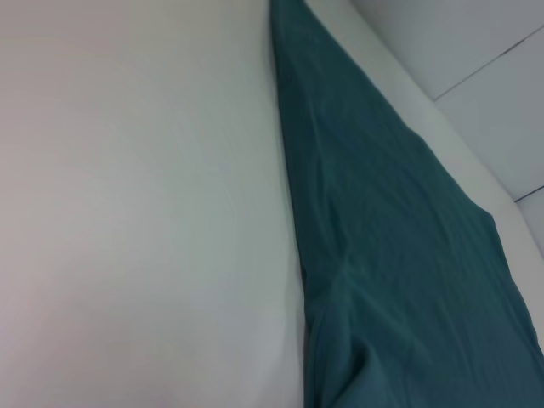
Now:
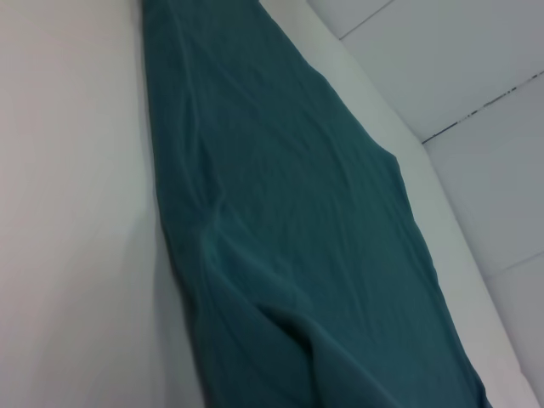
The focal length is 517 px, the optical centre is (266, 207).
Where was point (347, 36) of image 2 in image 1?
[440, 98]
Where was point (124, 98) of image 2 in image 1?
[271, 162]
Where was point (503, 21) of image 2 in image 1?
out of view
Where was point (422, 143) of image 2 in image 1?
[515, 201]
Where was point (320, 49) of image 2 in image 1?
[415, 111]
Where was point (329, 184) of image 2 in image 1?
[431, 240]
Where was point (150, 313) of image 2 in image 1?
[302, 342]
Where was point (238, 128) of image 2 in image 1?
[354, 187]
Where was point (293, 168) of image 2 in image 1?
[400, 223]
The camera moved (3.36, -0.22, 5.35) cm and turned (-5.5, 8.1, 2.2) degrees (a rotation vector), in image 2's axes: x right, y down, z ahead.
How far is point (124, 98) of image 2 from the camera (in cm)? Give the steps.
Same point in image 1: (271, 162)
Lens distortion: small
With the camera's turn undone = (271, 162) rotated by (5.5, -8.1, -2.2) degrees = (194, 112)
Parallax in x = 194 − 124 = 70 px
Pixels from centre = 194 − 266 = -72 px
Depth = (focal length × move right − pixels from centre × move ahead) / parallax = (517 × 3.36 − (-72) × 5.35) / 70 = (1737.12 − (-385.2)) / 70 = 2122.32 / 70 = 30.3 cm
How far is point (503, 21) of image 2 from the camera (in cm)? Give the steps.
Same point in image 1: out of view, so can't triangulate
Estimated depth ≈ 101.5 cm
